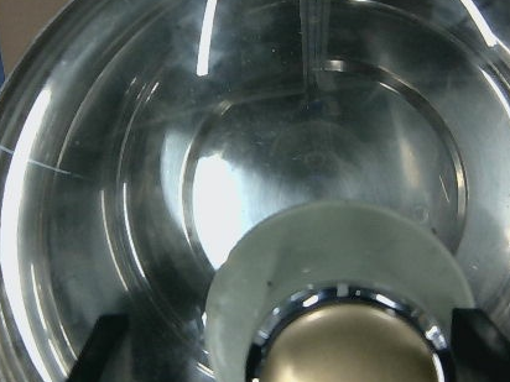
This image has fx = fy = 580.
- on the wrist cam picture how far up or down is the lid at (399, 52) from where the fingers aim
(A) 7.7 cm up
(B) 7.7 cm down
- A
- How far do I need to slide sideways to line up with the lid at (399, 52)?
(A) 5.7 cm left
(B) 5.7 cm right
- B
